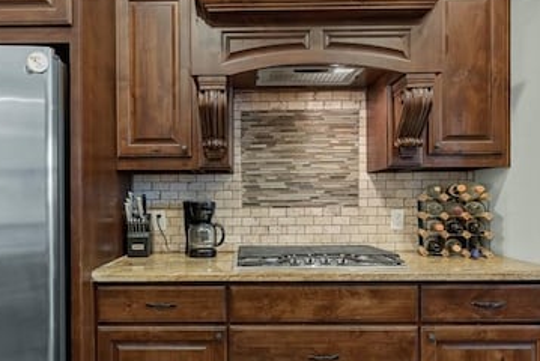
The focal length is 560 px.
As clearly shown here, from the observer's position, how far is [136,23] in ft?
9.20

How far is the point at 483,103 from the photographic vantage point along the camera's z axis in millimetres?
2900

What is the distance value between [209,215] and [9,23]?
135 cm

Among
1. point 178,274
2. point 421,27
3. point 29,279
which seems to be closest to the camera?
point 29,279

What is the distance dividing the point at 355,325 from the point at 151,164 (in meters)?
1.28

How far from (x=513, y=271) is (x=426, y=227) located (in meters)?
0.69

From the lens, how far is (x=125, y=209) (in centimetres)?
293

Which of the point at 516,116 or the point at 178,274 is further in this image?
the point at 516,116

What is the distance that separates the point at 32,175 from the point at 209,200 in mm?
1273

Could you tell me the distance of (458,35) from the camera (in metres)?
2.88

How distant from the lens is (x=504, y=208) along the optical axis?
2.93m

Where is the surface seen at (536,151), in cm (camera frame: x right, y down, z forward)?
(122, -13, 271)

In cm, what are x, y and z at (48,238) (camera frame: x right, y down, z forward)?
(-83, 22, 202)

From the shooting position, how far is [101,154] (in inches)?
98.1

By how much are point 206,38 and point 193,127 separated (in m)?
0.45

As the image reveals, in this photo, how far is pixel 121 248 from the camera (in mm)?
2896

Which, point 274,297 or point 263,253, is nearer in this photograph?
point 274,297

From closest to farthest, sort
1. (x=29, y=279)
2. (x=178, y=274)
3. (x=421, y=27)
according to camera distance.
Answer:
(x=29, y=279) → (x=178, y=274) → (x=421, y=27)

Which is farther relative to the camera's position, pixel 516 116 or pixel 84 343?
pixel 516 116

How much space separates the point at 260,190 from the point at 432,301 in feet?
3.81

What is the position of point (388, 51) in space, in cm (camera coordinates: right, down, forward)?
(57, -62, 279)

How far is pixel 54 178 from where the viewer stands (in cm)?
204

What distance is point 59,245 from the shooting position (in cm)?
208
